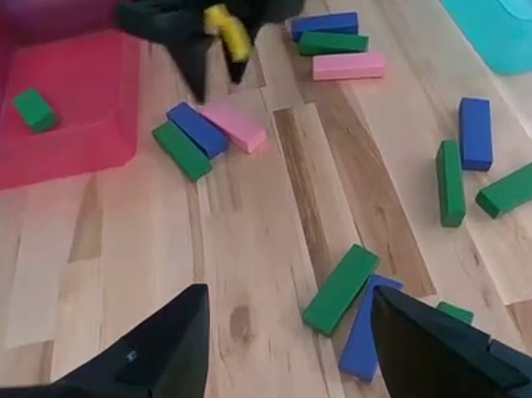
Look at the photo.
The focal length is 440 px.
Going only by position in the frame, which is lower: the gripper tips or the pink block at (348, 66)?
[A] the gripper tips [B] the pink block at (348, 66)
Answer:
A
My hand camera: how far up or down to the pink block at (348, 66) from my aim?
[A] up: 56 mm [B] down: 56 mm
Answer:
A
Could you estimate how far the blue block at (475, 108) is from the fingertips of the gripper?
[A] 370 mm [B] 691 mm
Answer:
A
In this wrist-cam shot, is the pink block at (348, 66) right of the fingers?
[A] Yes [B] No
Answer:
A
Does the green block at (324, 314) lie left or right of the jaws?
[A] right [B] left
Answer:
A
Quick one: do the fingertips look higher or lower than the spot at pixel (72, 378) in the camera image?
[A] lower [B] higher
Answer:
B
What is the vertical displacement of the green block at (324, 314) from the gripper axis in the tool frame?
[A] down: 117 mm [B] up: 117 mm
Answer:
A
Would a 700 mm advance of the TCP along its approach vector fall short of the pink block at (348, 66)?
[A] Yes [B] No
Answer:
B
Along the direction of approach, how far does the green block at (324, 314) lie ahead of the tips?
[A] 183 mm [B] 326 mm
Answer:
A
